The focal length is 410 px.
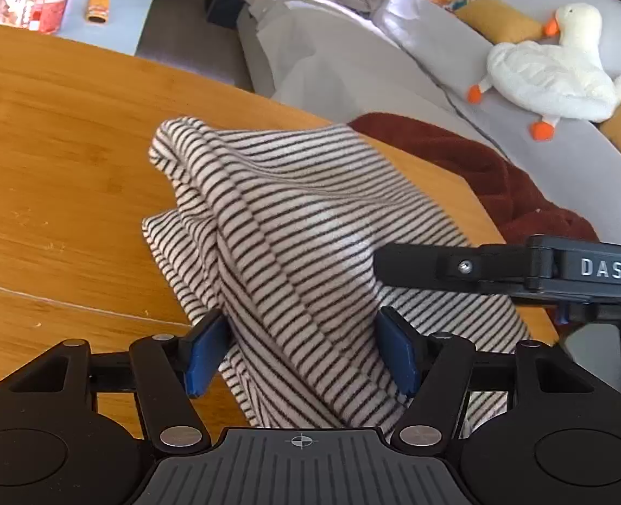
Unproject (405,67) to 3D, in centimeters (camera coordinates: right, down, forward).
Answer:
(33.6, -64.0, 129.0)

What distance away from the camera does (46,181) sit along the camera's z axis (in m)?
0.187

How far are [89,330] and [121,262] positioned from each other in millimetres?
42

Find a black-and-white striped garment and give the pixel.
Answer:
(299, 237)

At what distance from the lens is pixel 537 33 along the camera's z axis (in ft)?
4.065

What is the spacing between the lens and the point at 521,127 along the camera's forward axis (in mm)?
1105

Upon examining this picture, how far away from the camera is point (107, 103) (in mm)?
256

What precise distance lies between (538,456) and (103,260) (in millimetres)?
188

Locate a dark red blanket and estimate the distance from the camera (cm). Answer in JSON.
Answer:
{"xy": [473, 166], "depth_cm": 64.3}

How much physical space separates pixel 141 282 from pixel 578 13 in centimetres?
159.8

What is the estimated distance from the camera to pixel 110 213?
19.9 centimetres

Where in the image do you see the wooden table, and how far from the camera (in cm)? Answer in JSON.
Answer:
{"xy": [0, 166], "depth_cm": 17.4}

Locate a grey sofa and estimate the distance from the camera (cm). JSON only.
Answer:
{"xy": [353, 41], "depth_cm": 119.0}

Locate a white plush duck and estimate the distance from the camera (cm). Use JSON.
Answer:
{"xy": [554, 71], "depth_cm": 100.1}

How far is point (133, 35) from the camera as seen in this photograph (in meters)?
0.601

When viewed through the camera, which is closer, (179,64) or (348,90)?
(348,90)

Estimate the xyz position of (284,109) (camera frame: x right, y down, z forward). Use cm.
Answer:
(-2.6, -14.1, 38.7)

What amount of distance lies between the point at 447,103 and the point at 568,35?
1.842ft

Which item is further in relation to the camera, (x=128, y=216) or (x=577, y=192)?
(x=577, y=192)

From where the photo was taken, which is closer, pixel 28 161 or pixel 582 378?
pixel 582 378

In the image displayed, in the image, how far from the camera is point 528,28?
124.8 cm

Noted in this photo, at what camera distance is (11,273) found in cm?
14.6
